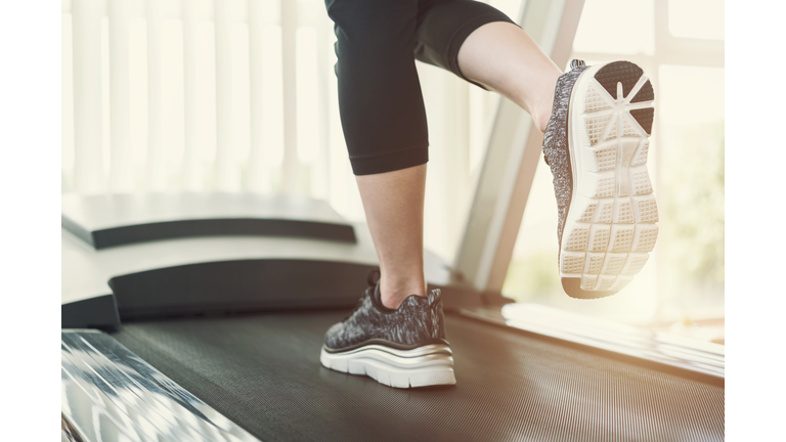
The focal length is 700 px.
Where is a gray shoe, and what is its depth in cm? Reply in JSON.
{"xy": [601, 175], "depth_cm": 75.2}
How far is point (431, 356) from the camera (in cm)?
91.4
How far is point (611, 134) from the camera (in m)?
0.752
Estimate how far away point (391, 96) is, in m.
0.841
